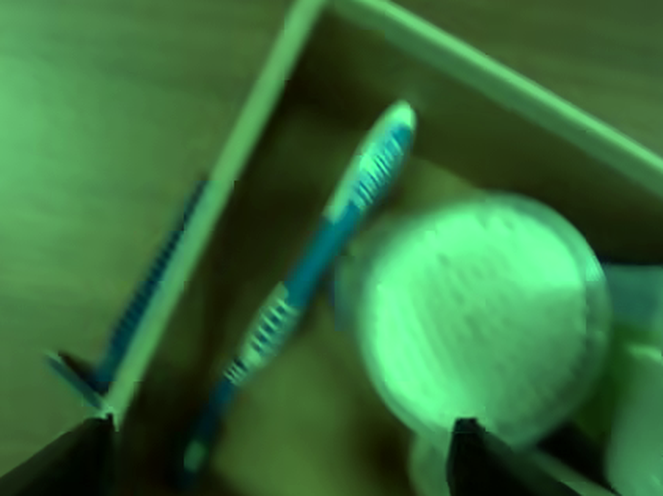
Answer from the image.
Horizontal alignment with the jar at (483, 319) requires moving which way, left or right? right
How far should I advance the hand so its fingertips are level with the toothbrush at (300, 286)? 10.0 centimeters
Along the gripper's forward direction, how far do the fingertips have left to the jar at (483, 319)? 5.7 centimeters
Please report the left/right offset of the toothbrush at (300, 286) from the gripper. right: 0.6 centimeters
